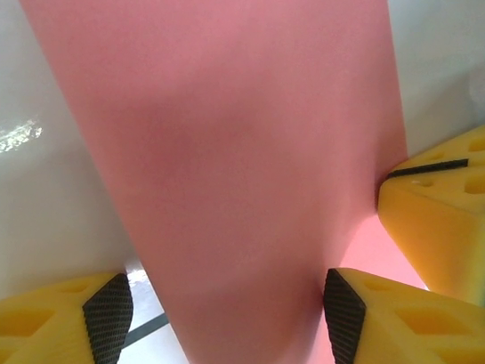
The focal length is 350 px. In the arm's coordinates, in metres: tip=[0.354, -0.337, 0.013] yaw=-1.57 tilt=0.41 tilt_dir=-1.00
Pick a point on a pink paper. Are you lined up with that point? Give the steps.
Pink paper: pixel (230, 118)
Spot straight below the gripper: (222, 279)
Offset right in the image ~ 0.002 m
Offset up in the image ~ 0.044 m
Image right, in the arm's axes = (cos(yaw), sin(yaw)) = (cos(-1.57), sin(-1.57)) = (0.001, -1.000)
Image up, in the arm's axes = (-sin(yaw), cos(yaw)) = (1.000, 0.001)
Move = offset right * image right + offset up * image up = 0.002 * (0.001, -1.000) + 0.044 * (1.000, 0.001) = (0.044, -0.002) m
New position = tip + move = (0.354, -0.337) + (0.044, -0.002) = (0.398, -0.339) m
Length of the move = sqrt(0.044**2 + (-0.002)**2) = 0.044 m
Lined up (within 0.02 m)? 0.044 >= 0.02, so no
